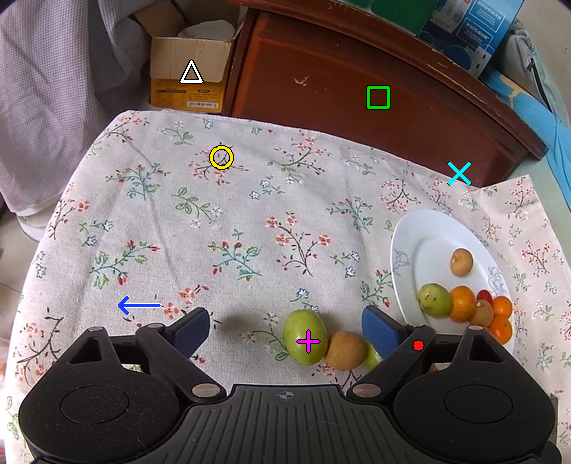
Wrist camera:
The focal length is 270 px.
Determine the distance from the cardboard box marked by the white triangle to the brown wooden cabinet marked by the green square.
approximately 27.6 centimeters
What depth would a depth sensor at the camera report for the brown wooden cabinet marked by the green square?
approximately 27.4 centimeters
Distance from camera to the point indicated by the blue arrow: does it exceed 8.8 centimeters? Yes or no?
yes
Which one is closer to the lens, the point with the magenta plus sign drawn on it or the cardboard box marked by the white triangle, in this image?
the point with the magenta plus sign drawn on it
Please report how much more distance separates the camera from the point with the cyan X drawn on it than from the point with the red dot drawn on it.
approximately 28.0 centimeters
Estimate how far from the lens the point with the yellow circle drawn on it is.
approximately 26.0 centimeters
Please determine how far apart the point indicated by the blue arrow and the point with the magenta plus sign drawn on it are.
approximately 12.4 centimeters
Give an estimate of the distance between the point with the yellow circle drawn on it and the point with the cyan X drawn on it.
approximately 35.0 centimeters
